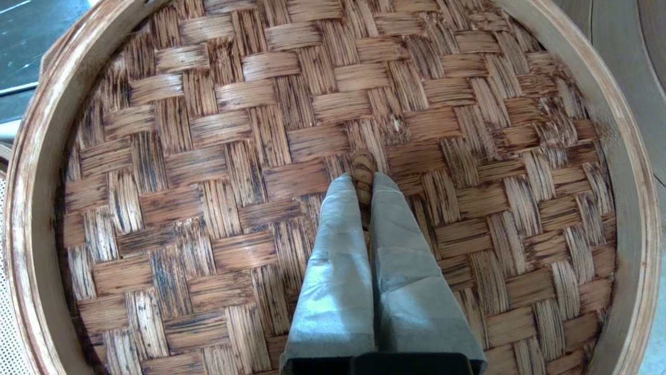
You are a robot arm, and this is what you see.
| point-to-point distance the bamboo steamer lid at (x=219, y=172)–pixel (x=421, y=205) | 8.7 centimeters |
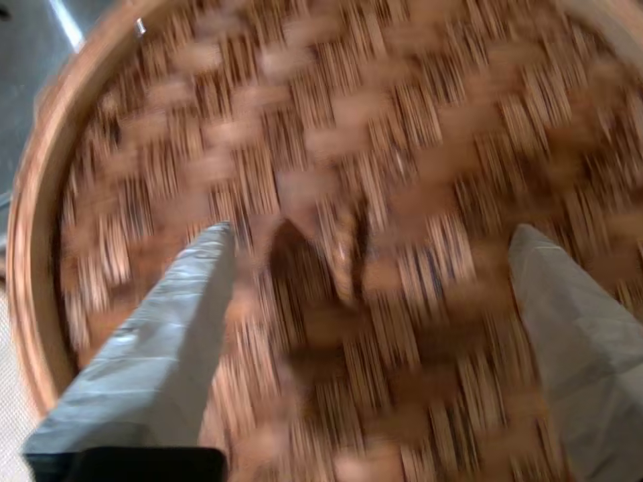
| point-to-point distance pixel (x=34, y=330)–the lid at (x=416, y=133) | 16.7 centimeters |
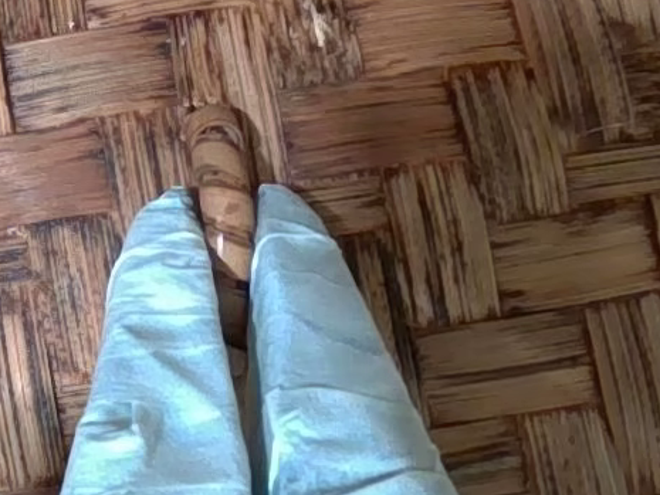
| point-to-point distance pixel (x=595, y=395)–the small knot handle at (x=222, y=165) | 6.6 centimeters |
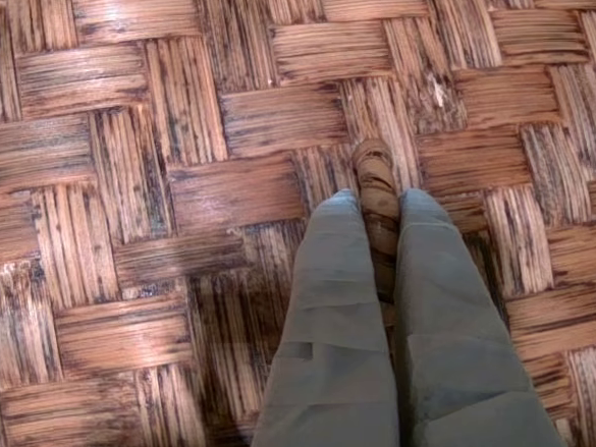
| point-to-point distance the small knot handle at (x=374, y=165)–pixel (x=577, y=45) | 6.0 centimeters |
